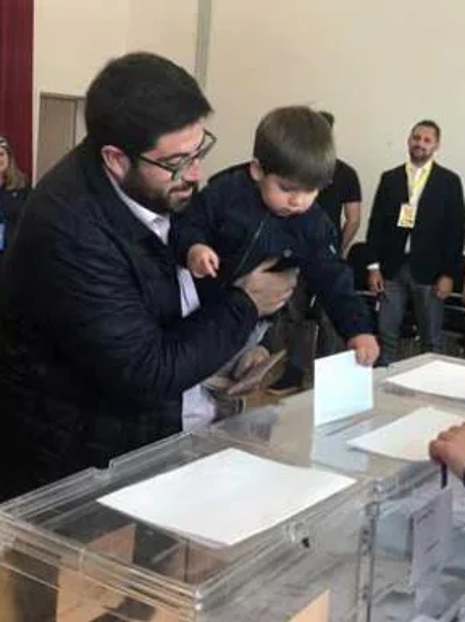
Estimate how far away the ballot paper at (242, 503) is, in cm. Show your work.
Endpoints: (97, 502), (355, 479)
Real span ~ 30.0 cm
Apparent span = sqrt((355 - 97)**2 + (502 - 479)**2) = 259 px
Focal length ~ 980 px
Distance from the camera = focal length * real span / apparent span = 980 * 30.0 / 259 = 113.5 cm
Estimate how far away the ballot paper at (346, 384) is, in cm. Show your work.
Endpoints: (344, 351), (344, 419)
Real span ~ 10.7 cm
Apparent span = 419 - 351 = 68 px
Distance from the camera = focal length * real span / apparent span = 980 * 10.7 / 68 = 154.2 cm
